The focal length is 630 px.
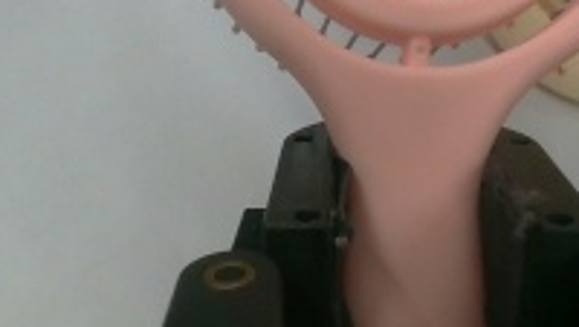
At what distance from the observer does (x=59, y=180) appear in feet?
0.634

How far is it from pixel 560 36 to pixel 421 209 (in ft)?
0.097

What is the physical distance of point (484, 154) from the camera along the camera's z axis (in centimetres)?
8.5

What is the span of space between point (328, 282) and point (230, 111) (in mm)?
138

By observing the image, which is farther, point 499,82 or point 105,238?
point 105,238

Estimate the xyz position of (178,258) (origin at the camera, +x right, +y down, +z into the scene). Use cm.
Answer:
(-3.1, 2.7, 18.5)

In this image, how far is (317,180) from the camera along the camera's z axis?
84 millimetres

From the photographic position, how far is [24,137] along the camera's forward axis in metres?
0.198

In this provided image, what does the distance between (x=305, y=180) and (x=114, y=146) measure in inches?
5.02

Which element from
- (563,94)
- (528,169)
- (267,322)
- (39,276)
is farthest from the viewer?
(563,94)

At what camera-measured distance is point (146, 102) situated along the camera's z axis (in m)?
0.207

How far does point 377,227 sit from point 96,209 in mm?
124

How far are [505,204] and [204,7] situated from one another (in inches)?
6.67

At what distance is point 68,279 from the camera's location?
0.181 m

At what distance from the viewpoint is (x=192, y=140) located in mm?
202

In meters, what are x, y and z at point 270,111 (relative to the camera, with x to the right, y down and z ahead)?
(-0.006, -0.017, 0.209)

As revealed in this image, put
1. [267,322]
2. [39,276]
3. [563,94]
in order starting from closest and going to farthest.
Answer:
[267,322]
[39,276]
[563,94]

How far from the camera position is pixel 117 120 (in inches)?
8.01

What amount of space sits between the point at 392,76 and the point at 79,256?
132 millimetres

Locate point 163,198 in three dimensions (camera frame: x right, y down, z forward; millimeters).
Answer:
(-37, 10, 193)

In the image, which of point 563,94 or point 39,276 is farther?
point 563,94

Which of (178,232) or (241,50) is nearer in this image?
(178,232)

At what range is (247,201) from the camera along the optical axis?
0.638 ft
